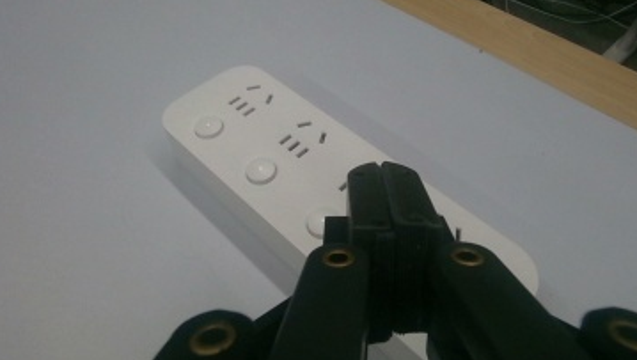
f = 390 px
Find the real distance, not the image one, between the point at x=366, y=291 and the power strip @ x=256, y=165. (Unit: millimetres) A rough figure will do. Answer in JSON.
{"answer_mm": 136}

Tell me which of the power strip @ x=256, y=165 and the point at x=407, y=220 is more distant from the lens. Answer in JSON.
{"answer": "power strip @ x=256, y=165"}

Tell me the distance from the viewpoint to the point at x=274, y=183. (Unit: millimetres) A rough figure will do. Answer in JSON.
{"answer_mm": 186}

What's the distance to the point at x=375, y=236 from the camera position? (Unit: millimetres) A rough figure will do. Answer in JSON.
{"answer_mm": 74}

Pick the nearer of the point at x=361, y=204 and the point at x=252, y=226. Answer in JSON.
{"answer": "point at x=361, y=204"}

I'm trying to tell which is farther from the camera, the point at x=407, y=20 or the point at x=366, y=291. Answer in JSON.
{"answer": "point at x=407, y=20"}

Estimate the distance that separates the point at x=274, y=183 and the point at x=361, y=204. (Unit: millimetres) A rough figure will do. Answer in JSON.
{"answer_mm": 108}

